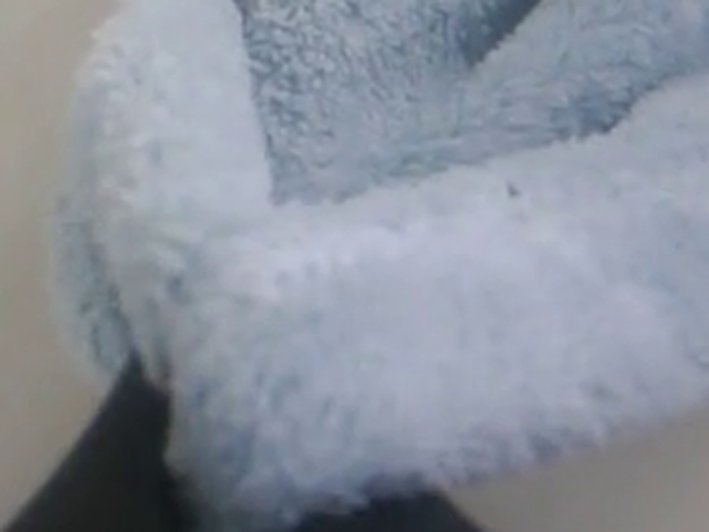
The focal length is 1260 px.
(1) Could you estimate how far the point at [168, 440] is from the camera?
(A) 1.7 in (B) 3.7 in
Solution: (B) 3.7 in
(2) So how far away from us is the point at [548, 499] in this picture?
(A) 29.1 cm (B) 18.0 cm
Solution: (A) 29.1 cm
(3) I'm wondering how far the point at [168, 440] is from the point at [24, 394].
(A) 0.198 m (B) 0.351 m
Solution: (A) 0.198 m
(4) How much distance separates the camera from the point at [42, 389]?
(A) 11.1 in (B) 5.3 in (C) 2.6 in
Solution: (A) 11.1 in
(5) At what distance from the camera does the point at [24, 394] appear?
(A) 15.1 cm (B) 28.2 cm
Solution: (B) 28.2 cm
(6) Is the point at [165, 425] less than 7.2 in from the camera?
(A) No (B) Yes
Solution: (B) Yes
